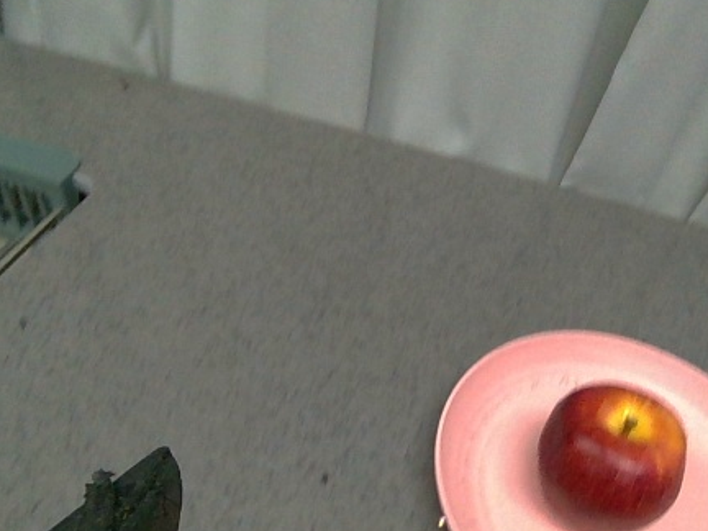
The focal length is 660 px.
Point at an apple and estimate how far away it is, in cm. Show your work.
Pixel: (610, 449)
Edges: (541, 435), (684, 466)
Size in pixels = sqrt((684 - 541)^2 + (466 - 435)^2) = 146 px
Actual size ≈ 7.2 cm
Depth = focal length * actual size / size in pixels = 660 * 7.2 / 146 = 32.5 cm
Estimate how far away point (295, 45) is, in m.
0.607
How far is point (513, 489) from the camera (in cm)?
38.4
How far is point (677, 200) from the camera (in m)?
0.619
